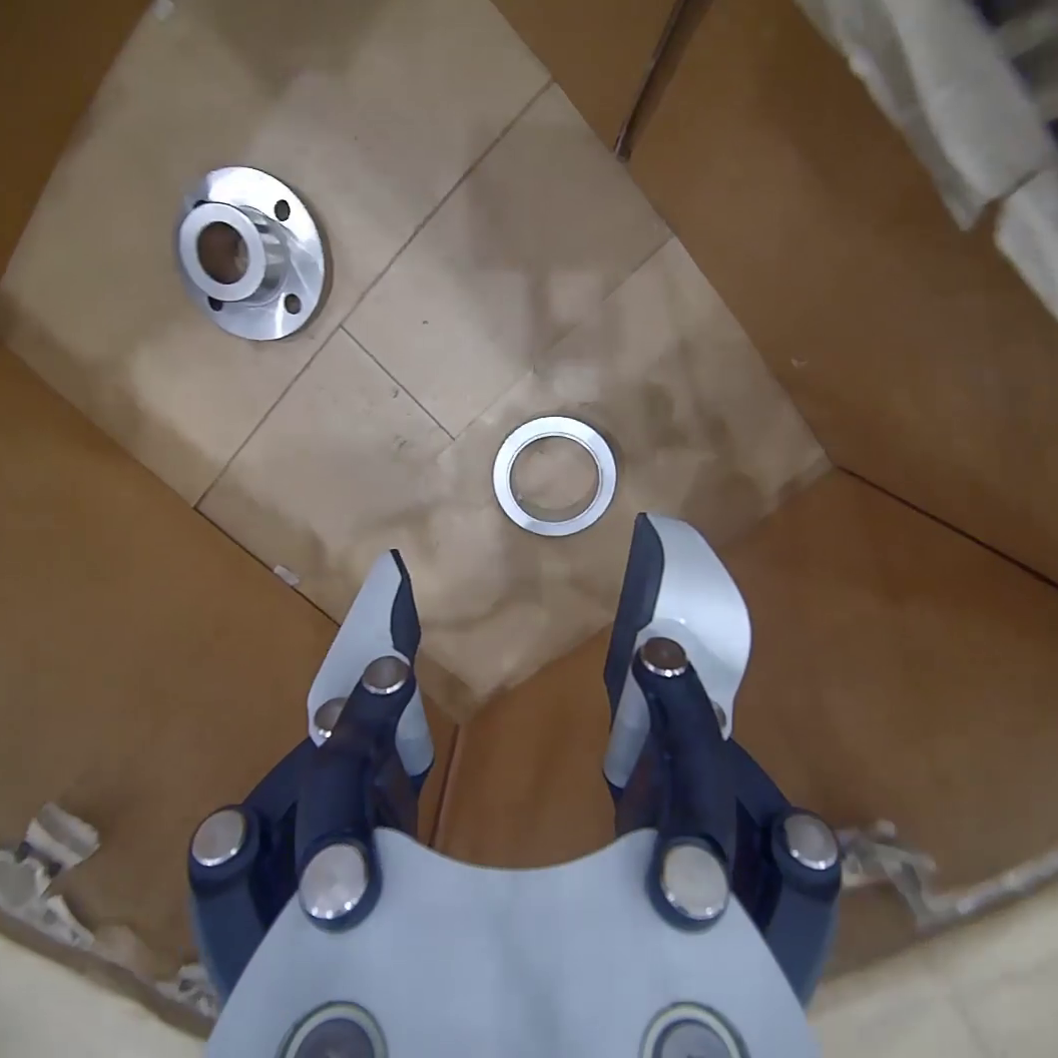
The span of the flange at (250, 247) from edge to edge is 0.050 metres.
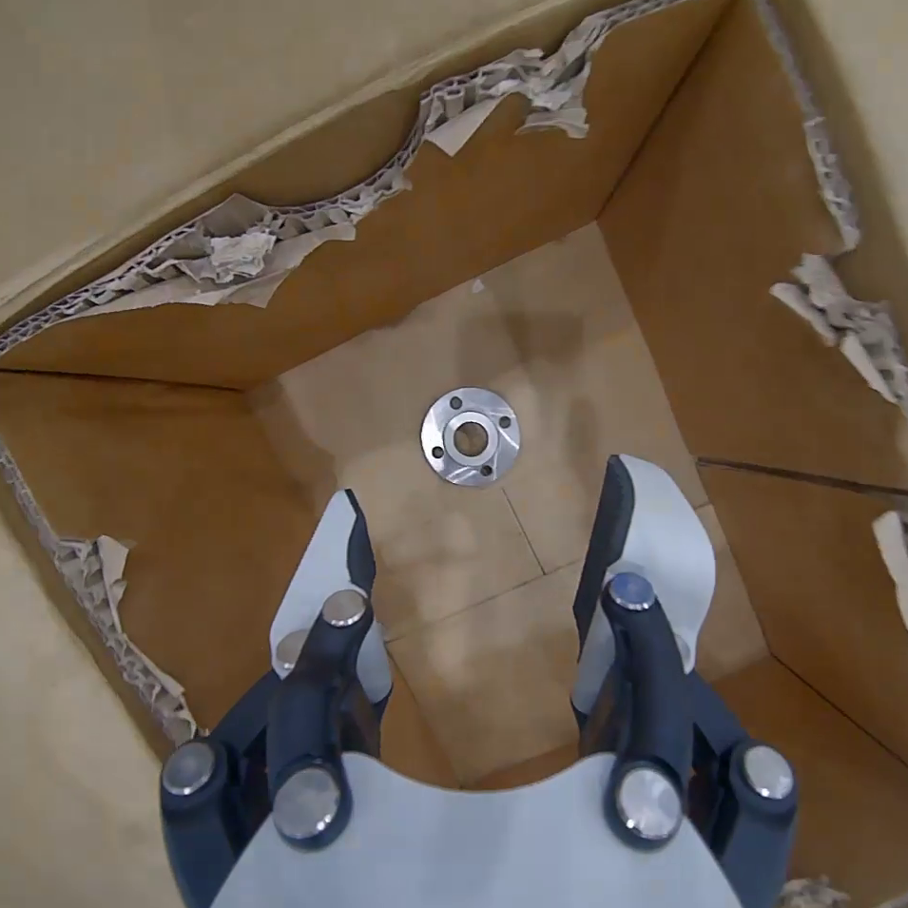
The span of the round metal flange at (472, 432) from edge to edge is 0.057 metres.
